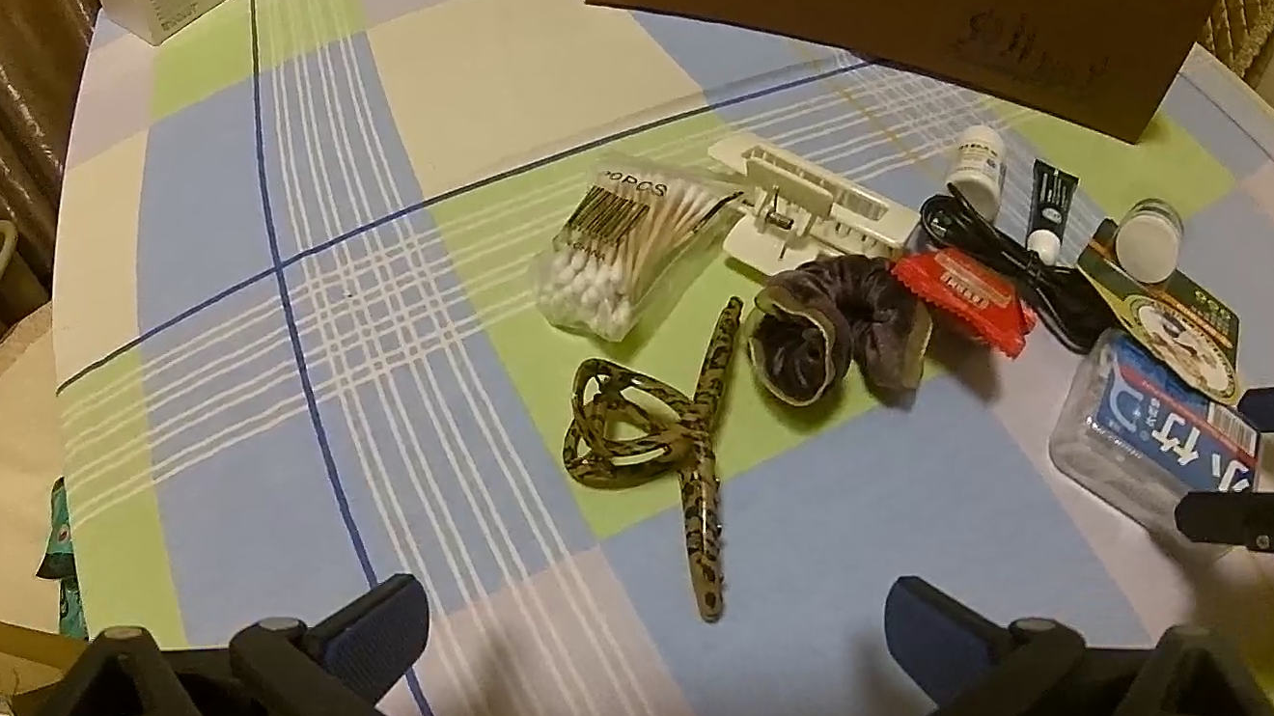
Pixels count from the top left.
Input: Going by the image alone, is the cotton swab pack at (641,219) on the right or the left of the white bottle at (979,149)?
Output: left
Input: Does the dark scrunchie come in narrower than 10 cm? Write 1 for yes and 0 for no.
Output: 1
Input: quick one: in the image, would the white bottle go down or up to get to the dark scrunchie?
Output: down
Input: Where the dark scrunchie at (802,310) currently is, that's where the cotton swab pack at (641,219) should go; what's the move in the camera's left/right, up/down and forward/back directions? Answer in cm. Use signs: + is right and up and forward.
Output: [5.0, -3.8, -3.7]
